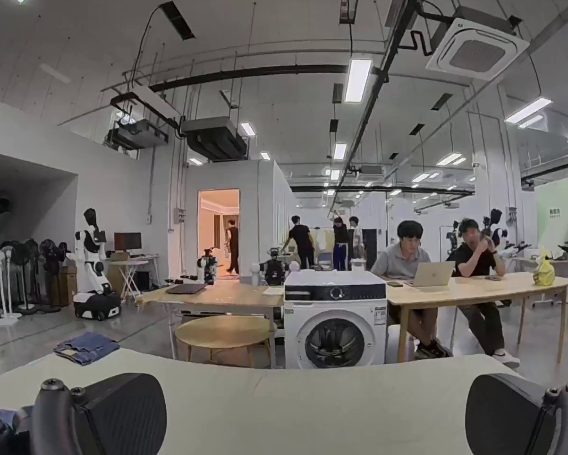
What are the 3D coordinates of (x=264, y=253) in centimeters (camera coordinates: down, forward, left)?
(61.8, 647.5, 48.5)

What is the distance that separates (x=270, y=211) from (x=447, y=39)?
5169mm

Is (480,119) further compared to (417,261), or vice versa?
(480,119)

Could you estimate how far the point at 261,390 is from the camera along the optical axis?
2.680ft

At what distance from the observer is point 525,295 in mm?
1228

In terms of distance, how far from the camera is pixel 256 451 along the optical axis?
49.9 cm

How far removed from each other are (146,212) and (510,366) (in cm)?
699.0

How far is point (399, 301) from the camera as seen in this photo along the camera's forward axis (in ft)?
4.50

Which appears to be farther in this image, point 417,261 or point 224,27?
point 224,27

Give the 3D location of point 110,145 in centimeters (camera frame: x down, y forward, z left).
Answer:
(-187.5, 518.8, 396.6)

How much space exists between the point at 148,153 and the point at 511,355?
753.2 cm

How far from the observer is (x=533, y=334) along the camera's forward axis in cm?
189.8

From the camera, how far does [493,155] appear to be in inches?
197.77

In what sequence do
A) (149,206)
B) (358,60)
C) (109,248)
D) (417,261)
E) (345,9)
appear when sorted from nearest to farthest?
(417,261)
(358,60)
(345,9)
(109,248)
(149,206)

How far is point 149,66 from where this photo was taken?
509.5 centimetres

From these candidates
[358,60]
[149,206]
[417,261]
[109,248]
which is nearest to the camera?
[417,261]

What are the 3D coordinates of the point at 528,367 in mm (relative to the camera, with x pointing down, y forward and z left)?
(1129, 1349, -1966)

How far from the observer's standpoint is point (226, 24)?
425.3 cm

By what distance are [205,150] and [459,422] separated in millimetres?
6211

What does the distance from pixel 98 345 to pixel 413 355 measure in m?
2.35

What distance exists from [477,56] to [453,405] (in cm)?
352.5

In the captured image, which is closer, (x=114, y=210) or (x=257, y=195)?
(x=114, y=210)

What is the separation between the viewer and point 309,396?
0.77 metres
